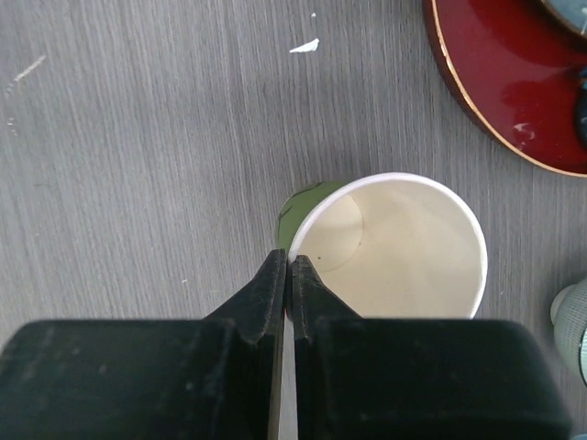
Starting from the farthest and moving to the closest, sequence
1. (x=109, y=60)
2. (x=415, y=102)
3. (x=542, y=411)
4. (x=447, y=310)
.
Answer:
(x=415, y=102)
(x=109, y=60)
(x=447, y=310)
(x=542, y=411)

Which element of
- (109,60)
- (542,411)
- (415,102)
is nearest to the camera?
(542,411)

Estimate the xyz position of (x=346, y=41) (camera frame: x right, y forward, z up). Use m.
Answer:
(0.036, 0.253, 0.126)

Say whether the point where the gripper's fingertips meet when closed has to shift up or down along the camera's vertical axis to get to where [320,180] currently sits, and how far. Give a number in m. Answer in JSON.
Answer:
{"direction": "up", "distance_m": 0.047}

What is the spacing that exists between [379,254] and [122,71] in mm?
202

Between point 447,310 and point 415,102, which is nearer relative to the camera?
point 447,310

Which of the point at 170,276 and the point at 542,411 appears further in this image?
the point at 170,276

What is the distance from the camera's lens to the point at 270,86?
25.0 cm

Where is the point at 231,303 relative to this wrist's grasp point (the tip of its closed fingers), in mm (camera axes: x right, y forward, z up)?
(-13, -59, -3)

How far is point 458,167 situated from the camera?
0.929 feet

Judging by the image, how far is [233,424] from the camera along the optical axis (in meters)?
0.042

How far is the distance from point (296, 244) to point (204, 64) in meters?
0.170

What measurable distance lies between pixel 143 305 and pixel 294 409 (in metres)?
0.223

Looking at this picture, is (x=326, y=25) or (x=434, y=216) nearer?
(x=434, y=216)

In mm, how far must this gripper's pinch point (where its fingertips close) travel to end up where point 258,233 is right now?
119

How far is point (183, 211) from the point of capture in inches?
10.03

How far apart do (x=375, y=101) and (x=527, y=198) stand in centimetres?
15.6

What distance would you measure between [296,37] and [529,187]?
8.81 inches

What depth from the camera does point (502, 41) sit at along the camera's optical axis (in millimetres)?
268

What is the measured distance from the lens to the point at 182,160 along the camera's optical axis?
0.817ft

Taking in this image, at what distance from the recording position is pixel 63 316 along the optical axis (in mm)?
253

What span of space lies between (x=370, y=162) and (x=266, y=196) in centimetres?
8.2

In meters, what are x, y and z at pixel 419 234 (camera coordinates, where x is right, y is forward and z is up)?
(0.062, 0.178, -0.007)

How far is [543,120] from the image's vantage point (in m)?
0.283

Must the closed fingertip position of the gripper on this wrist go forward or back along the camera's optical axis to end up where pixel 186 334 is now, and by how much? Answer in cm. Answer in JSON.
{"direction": "back", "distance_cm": 11.6}

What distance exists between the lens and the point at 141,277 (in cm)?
25.7

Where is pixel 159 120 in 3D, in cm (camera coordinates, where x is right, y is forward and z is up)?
(-9.2, 24.2, 6.7)
